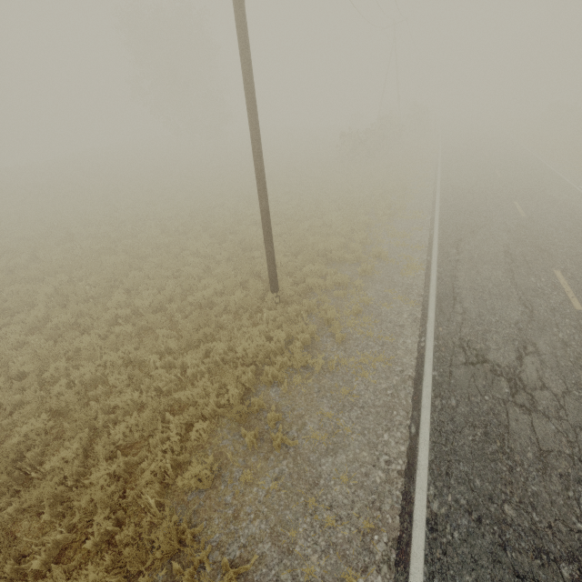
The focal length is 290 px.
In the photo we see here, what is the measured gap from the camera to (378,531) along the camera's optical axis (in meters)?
4.43

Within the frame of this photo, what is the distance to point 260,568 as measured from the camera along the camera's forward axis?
4.18 meters

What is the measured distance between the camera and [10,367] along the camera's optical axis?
779cm

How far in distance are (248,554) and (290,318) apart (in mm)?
5499

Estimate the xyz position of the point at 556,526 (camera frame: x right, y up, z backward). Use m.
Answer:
(3.81, -3.38, -4.18)

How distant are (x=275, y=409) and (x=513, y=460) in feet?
14.2

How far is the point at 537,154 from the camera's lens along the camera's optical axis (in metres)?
25.2

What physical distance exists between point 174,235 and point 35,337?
7826 mm

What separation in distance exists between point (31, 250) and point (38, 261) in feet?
5.36

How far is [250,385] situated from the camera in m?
6.83

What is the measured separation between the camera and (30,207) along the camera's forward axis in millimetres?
19750

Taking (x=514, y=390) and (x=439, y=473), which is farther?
(x=514, y=390)

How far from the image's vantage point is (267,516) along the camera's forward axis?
4.69 meters

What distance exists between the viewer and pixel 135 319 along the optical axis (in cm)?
896

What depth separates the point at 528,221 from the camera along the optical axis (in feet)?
42.4

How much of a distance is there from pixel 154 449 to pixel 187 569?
2.10 m

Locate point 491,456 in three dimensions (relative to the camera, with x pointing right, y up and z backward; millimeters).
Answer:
(3461, -2865, -5023)

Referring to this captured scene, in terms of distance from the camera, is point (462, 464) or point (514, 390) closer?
point (462, 464)

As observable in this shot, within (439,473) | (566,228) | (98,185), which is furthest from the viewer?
(98,185)

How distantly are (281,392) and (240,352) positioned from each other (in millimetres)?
1506

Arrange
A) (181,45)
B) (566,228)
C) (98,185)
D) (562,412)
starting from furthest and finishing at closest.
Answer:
(181,45)
(98,185)
(566,228)
(562,412)
